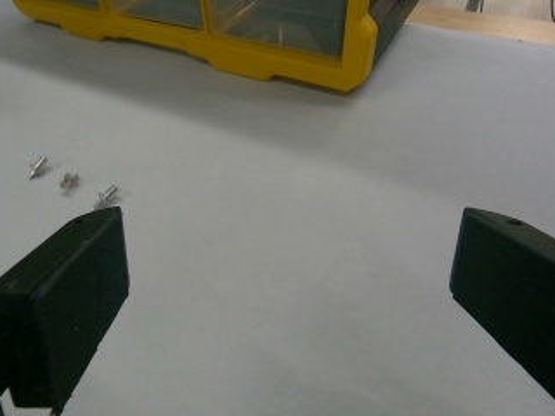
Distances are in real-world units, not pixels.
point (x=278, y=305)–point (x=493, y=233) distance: 11.0 centimeters.
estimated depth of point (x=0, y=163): 24.6 centimeters.
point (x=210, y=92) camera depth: 29.6 centimeters.
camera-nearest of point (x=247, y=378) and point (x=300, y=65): Point (x=247, y=378).
